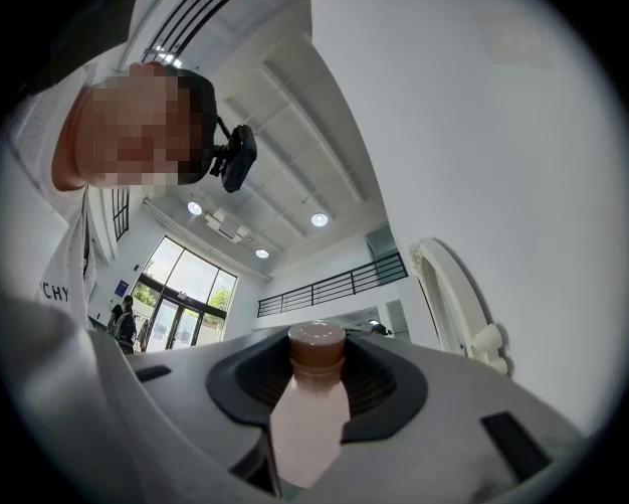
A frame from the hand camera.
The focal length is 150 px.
The spot at pixel (328, 168) — depth (meters)?
Answer: 4.63
For the brown cap at pixel (317, 348) and the spot at pixel (273, 189), whose distance to the camera is larger?
Answer: spot at pixel (273, 189)
Guess how far the spot at pixel (191, 266) is from the lens. I need it in meters.
Answer: 4.84
Can you tell how far the spot at pixel (369, 176) is from the camera (meters)?
Answer: 4.74
Estimate the distance that separates the spot at pixel (261, 158) and the brown cap at pixel (317, 348). I need it in meters.
Answer: 5.39
Is the spot at pixel (247, 310) in excess of 8.7 metres from the lens?
Answer: No.
Looking at this photo, what's the depth of the spot at pixel (359, 180) (meters)?
Answer: 4.87
How distant is the spot at pixel (369, 176) from the spot at pixel (359, 180) (meters)?
Answer: 0.38
